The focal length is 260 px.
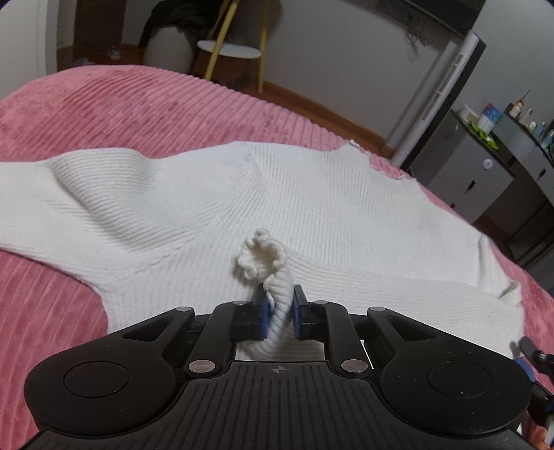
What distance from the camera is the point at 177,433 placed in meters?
0.037

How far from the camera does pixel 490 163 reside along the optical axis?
3.113ft

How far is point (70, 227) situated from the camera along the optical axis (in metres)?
0.150

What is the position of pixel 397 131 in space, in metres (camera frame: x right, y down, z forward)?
(0.784, -0.631, 1.473)

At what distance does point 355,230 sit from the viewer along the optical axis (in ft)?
0.782

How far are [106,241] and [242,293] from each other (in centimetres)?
10.5

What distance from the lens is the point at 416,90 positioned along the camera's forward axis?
1.282 meters

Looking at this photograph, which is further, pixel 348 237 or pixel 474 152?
pixel 474 152

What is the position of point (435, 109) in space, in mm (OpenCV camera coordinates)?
(833, -626, 1069)

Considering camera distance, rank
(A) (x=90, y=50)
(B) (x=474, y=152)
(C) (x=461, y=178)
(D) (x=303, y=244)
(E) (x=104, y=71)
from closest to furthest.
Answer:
(D) (x=303, y=244), (E) (x=104, y=71), (B) (x=474, y=152), (C) (x=461, y=178), (A) (x=90, y=50)

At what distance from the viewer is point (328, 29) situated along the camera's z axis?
121.4 centimetres

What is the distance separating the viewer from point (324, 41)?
4.189 feet

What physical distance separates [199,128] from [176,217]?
13.8 cm

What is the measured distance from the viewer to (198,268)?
16.9 cm

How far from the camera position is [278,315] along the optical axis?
135mm

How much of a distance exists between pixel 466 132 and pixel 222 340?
1369mm

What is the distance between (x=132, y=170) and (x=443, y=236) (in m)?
0.346

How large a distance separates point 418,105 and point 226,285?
5.307ft

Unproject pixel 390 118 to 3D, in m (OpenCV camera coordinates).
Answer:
(0.742, -0.722, 1.474)

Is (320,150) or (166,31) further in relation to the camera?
(166,31)

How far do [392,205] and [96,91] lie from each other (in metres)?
0.421

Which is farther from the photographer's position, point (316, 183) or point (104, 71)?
point (104, 71)

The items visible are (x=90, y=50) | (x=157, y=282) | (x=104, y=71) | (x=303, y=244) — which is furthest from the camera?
(x=90, y=50)
